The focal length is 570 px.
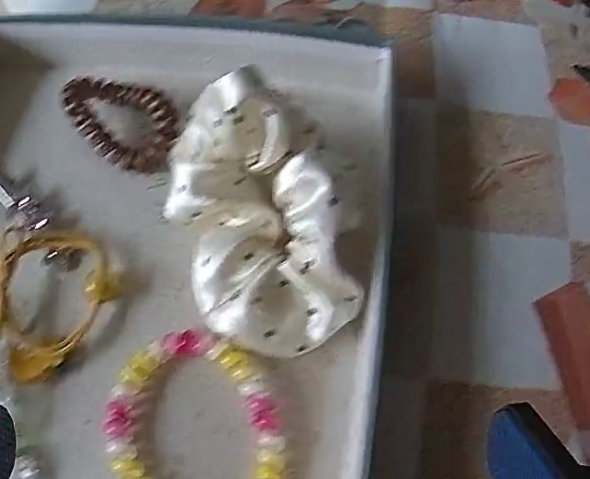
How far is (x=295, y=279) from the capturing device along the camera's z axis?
0.200 meters

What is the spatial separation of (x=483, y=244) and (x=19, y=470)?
0.687ft

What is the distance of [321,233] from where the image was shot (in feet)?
0.621

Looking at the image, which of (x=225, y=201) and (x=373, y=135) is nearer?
(x=225, y=201)

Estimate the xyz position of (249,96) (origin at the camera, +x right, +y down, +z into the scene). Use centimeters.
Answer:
(-1.5, -4.7, 18.2)

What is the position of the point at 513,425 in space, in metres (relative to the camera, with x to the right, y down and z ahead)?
(0.041, 0.034, 0.096)

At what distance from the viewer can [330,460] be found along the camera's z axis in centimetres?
19.5

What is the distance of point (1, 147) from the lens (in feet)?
0.803

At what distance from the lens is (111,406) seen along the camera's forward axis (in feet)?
0.630

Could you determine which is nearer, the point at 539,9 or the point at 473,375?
the point at 473,375

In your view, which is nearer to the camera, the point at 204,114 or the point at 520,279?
the point at 204,114

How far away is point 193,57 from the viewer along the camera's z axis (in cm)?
25.8

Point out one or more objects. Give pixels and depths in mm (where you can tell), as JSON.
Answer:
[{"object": "brown coil tie", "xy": [119, 124]}, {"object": "white dotted scrunchie", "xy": [271, 221], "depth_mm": 208}, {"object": "yellow cord bracelet", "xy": [51, 294]}]

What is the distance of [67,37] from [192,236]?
12.4cm

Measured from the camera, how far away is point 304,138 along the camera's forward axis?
0.205 meters

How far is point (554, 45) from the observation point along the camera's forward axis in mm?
282

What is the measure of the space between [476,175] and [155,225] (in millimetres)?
143

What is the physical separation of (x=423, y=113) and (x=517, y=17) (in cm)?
10.0
